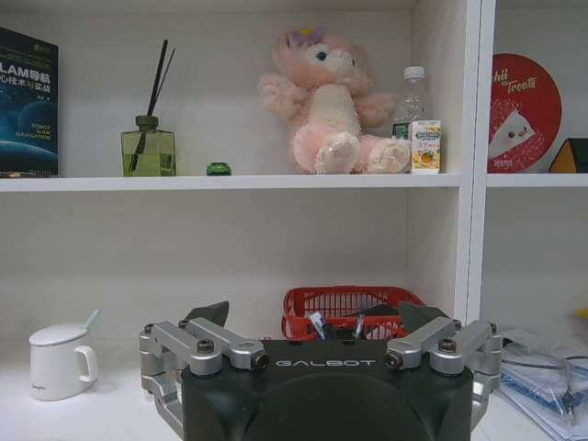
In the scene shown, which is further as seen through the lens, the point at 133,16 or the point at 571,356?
the point at 133,16

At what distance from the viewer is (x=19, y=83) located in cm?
64.8

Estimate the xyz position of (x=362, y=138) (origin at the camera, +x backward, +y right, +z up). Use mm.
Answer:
(-592, 109, 144)

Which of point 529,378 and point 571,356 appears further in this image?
point 571,356

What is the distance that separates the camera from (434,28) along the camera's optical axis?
1.947ft

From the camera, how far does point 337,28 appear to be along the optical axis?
698mm

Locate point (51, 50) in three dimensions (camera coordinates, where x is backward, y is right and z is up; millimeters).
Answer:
(-682, -462, 333)

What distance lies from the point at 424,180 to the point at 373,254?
0.286 metres

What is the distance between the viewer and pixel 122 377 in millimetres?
635

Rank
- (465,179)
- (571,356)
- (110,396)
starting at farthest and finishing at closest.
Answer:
1. (571,356)
2. (110,396)
3. (465,179)

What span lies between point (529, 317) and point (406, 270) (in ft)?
0.967

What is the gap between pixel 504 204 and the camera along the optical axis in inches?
29.56

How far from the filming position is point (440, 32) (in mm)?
568

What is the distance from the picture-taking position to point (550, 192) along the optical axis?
0.743 meters

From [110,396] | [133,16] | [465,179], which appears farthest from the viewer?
[133,16]

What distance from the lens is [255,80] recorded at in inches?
26.98

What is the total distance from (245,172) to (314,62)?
248 millimetres

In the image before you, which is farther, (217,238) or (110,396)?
(217,238)

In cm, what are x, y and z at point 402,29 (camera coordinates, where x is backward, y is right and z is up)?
(-70.8, 21.1, 38.7)

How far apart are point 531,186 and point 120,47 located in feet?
2.527

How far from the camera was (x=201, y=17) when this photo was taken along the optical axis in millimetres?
704

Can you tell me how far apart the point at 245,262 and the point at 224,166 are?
0.312 metres

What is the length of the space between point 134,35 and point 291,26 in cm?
31.1
